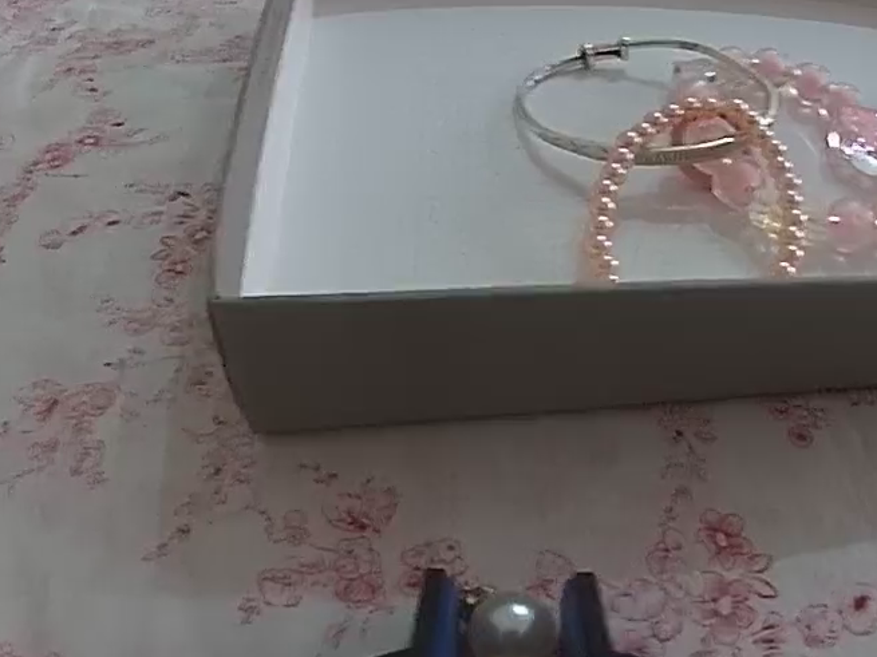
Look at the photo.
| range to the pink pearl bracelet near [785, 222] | 18 cm |
